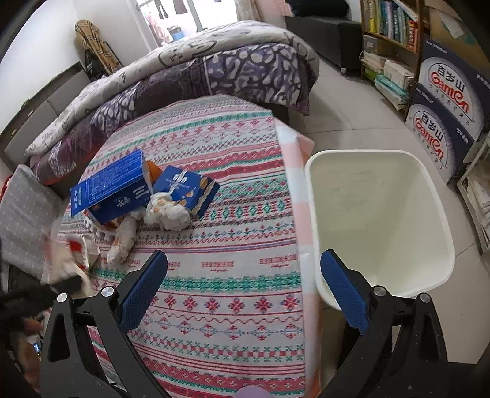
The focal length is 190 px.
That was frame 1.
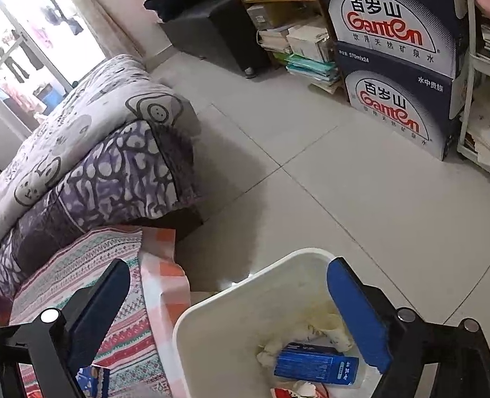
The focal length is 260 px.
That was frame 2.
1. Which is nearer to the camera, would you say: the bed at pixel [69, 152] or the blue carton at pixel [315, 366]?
The blue carton
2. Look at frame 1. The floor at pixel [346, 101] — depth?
75.8 centimetres
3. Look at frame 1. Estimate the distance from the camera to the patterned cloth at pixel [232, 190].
26.4 centimetres
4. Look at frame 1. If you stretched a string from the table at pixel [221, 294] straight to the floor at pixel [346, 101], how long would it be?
98.5 centimetres
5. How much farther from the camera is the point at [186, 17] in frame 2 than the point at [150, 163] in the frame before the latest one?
78.0 centimetres
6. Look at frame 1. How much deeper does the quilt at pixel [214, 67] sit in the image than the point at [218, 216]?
19.7 centimetres
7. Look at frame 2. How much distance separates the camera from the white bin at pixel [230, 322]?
34.2 centimetres
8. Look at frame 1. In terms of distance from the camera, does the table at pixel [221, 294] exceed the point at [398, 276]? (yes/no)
No
